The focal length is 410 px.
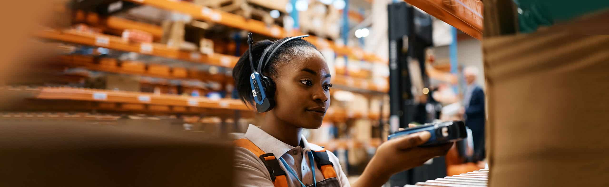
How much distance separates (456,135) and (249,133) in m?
0.46

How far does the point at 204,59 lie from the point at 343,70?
6.85ft

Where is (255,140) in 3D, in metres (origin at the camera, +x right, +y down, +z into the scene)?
(-0.11, 0.11, 0.92)

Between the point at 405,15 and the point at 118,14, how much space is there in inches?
89.4

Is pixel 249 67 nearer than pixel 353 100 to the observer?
Yes

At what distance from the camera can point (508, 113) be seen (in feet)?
1.10

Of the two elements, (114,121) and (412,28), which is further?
(412,28)

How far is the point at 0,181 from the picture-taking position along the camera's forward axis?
0.77 ft

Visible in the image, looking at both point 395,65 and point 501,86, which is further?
point 395,65

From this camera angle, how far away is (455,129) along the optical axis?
2.63 ft

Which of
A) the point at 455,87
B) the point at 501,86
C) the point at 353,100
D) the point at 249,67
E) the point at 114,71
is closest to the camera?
the point at 501,86

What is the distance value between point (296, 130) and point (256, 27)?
2507mm

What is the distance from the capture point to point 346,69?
4.87m

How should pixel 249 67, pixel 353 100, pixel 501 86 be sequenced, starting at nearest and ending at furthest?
pixel 501 86 < pixel 249 67 < pixel 353 100

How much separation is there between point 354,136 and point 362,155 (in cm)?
42

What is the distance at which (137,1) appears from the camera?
2.62 metres

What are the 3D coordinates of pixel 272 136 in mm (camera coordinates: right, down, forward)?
(-73, 99, 939)

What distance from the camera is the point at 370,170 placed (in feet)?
2.92

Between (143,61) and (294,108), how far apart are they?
2914mm

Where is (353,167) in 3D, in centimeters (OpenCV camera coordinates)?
(63, 95, 522)

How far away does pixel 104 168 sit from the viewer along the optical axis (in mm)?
250

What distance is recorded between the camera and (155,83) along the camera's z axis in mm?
3564

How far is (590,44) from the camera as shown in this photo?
0.31 metres
